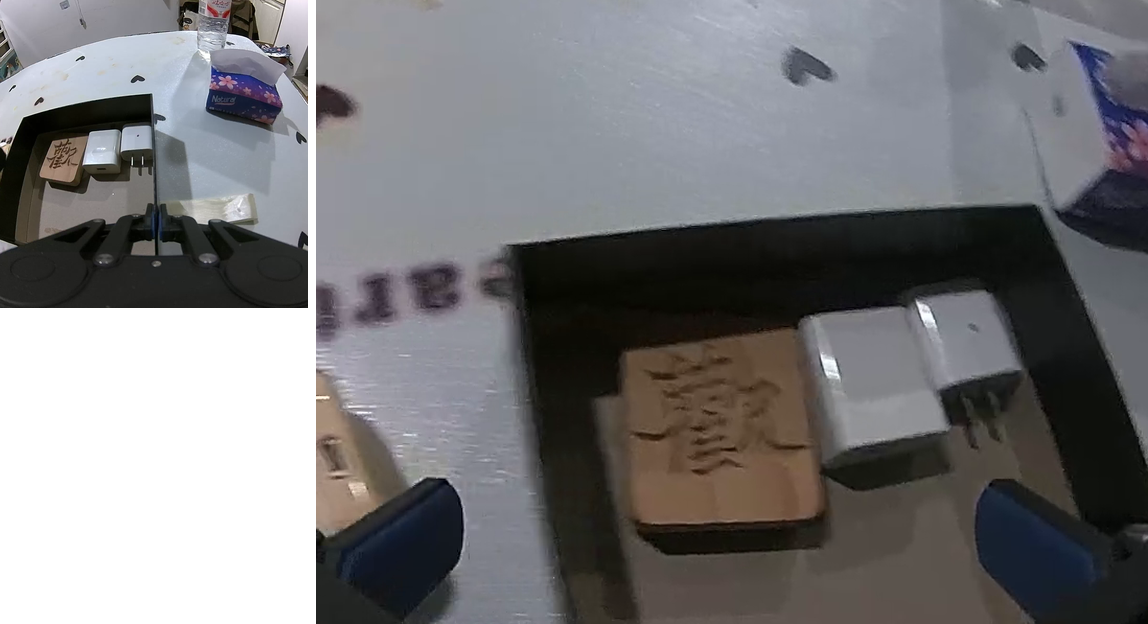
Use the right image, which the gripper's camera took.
1. Width across the block at x=721, y=432, please. Use inches. Number only.
2.6
2. Depth to the block at x=721, y=432, please. Use inches. Number only.
10.2
